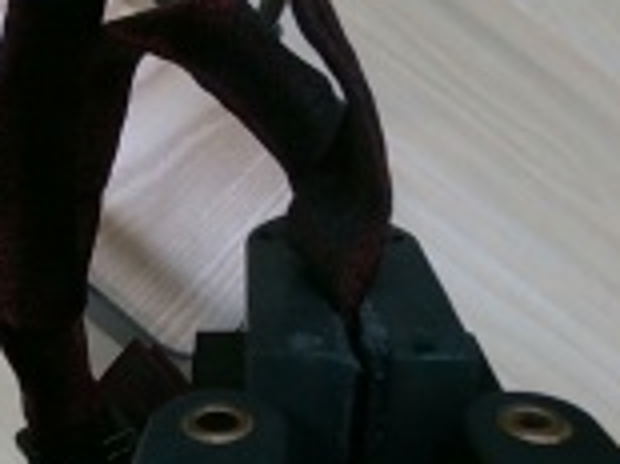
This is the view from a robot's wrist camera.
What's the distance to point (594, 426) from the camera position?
7.5 cm
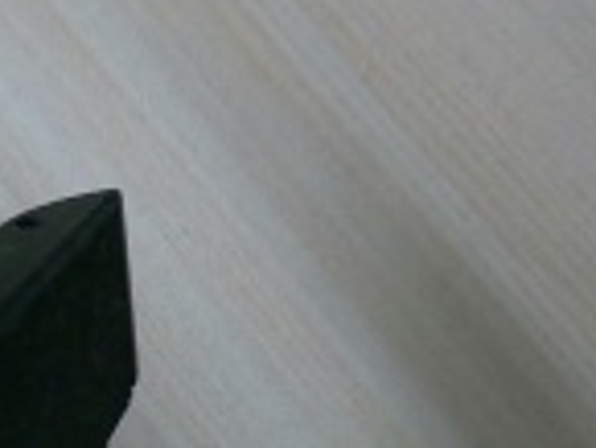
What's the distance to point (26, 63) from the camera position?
17.9 cm
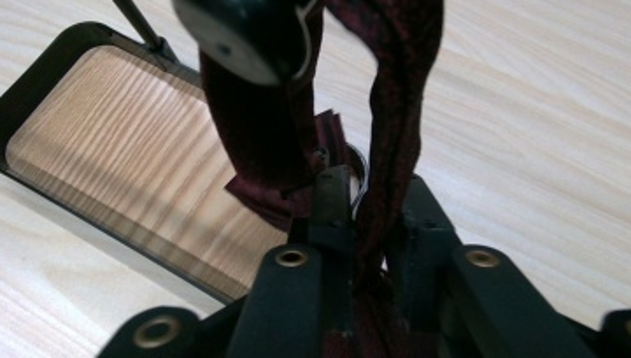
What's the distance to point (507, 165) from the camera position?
22.7 cm
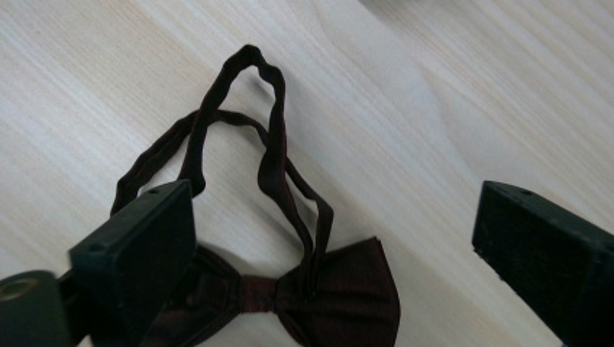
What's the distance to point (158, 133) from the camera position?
14.7 cm
